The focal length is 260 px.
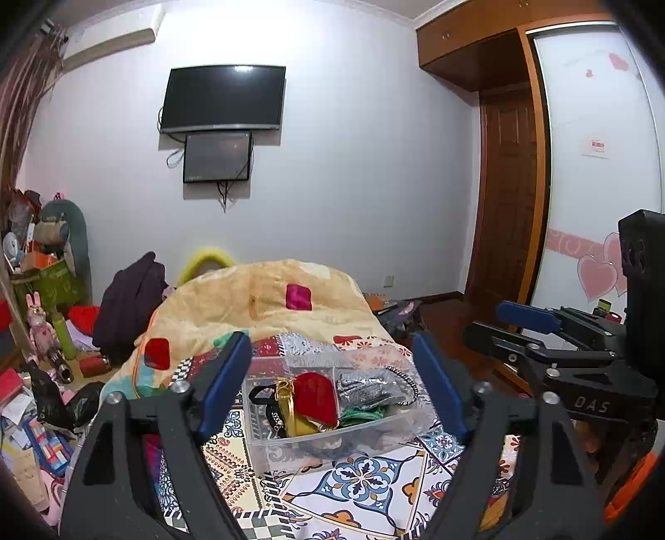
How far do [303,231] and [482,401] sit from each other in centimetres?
158.9

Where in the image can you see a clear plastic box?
(333, 445)

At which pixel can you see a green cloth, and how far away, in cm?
(360, 416), 27.1 cm

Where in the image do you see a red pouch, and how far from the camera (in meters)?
(316,399), 0.274 meters

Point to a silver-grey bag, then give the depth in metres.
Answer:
[366, 389], 0.290 metres

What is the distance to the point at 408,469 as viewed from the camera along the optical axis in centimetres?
24.1

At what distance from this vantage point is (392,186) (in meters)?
1.744

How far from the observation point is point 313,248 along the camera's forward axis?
1.673 m

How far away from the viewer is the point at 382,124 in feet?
5.179

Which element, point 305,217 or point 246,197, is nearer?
point 246,197

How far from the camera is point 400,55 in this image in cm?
144.1

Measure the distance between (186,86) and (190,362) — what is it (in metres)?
1.465

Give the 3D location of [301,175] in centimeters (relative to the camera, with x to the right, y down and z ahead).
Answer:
(-19.3, -57.4, 150.3)

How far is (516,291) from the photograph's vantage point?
165.0cm

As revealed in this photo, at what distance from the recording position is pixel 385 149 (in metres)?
1.642

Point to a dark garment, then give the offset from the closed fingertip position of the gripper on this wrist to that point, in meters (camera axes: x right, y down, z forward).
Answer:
(129,303), offset (-0.647, 0.079, 0.488)

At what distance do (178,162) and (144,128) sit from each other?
1.167 feet

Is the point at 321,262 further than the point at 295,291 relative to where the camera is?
Yes

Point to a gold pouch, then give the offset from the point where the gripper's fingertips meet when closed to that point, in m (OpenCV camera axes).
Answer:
(285, 389), offset (-0.055, 0.106, 0.140)

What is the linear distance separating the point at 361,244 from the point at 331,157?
633mm

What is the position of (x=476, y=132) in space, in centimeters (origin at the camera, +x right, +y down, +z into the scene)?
(133.6, -125.9, 184.6)

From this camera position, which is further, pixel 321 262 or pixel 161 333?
pixel 321 262

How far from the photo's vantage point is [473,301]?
213.6 centimetres
